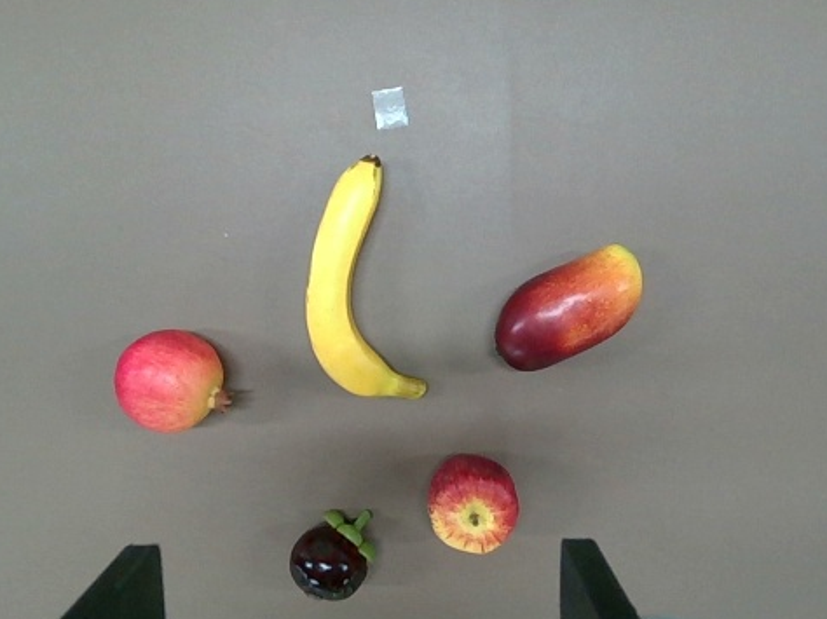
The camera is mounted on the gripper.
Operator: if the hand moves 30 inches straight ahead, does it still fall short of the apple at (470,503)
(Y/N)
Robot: N.
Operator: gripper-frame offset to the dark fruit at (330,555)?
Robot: The gripper should go 2.0 inches to the left, 6.4 inches down and 13.3 inches forward.
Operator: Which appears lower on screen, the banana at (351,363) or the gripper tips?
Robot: In the image, the gripper tips appear lower than the banana at (351,363).
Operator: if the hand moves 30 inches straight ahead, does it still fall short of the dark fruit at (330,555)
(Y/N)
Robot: N.
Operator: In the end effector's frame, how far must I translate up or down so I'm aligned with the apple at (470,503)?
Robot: For the arm to point straight at the apple at (470,503), its up/down shift in gripper coordinates is 4.5 inches down.
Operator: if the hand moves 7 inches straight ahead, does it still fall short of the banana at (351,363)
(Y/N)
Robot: Y.
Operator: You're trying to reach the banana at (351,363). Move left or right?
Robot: Easy: left.
